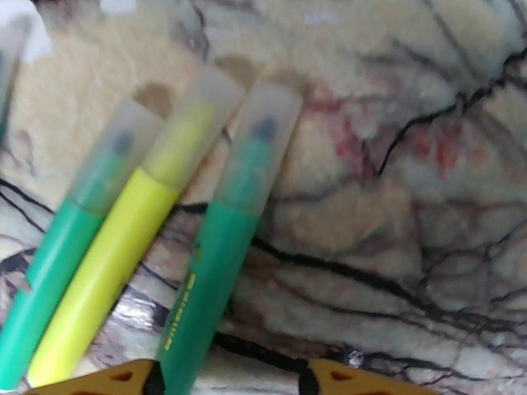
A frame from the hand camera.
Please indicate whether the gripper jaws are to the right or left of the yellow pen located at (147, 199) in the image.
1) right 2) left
1) right
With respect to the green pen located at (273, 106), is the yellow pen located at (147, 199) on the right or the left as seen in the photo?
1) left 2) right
1) left
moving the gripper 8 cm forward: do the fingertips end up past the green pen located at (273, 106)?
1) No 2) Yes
2) Yes
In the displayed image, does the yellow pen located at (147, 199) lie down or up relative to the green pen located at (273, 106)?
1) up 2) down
2) down
